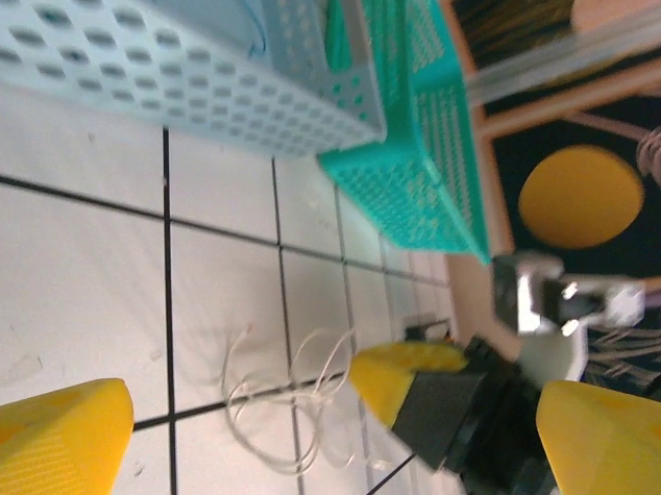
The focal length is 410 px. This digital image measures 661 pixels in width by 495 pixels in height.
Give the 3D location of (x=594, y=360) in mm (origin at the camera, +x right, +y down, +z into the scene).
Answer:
(429, 183, 664)

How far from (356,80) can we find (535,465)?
0.268 metres

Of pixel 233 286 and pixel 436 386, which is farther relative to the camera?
pixel 233 286

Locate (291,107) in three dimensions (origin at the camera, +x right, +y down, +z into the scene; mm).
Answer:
(-21, -74, 220)

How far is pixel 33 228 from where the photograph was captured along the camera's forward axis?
16.0 centimetres

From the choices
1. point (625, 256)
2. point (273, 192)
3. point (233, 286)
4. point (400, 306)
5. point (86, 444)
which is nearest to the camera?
point (86, 444)

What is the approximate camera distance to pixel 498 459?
200 mm

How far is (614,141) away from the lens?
69.6cm

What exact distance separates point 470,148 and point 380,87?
0.839 ft

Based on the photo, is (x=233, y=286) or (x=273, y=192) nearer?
(x=233, y=286)

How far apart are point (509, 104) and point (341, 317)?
0.638 metres

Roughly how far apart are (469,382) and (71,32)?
221mm

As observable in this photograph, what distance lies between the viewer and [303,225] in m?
0.338

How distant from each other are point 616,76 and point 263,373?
0.790 m

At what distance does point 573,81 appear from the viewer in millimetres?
739

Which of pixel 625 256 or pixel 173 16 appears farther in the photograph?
pixel 625 256

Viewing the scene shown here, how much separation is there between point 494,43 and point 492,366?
674 mm

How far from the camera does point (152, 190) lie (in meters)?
0.214

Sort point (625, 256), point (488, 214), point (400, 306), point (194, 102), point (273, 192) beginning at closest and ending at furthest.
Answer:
point (194, 102) → point (273, 192) → point (400, 306) → point (625, 256) → point (488, 214)

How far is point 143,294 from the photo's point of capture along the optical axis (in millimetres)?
197

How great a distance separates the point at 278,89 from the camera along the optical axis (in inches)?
7.72

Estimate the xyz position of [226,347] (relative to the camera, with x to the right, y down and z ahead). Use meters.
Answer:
(-0.060, 0.058, 0.237)

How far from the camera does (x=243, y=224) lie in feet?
0.892
